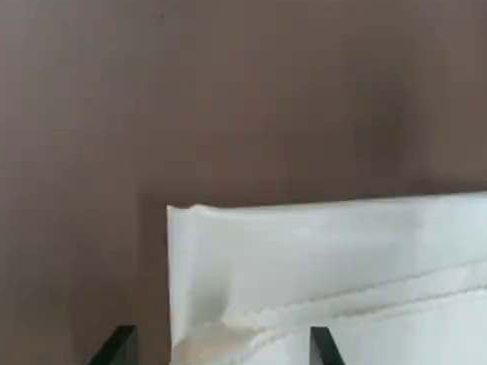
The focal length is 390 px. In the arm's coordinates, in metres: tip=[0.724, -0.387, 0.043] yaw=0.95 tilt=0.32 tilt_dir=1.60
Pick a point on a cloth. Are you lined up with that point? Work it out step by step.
Cloth: at (435, 290)
Spot straight below the gripper: (212, 322)
Error right in the picture ≈ 0.126 m
Error up in the picture ≈ 0.011 m
Picture right, in the arm's axes = (cos(yaw), sin(yaw)) = (cos(0.95), sin(0.95)) = (0.582, 0.813)
Picture up, in the arm's axes = (-sin(yaw), cos(yaw)) = (-0.813, 0.582)
Move = error right × picture right + error up × picture up = 0.126 × (0.582, 0.813) + 0.011 × (-0.813, 0.582) = (0.064, 0.109) m
Goal = tip + move = (0.724, -0.387) + (0.064, 0.109) = (0.788, -0.278) m
Distance to move = √(0.064² + 0.109²) = 0.126 m
Lined up (within 0.02 m)? 0.126 ≥ 0.02, so no
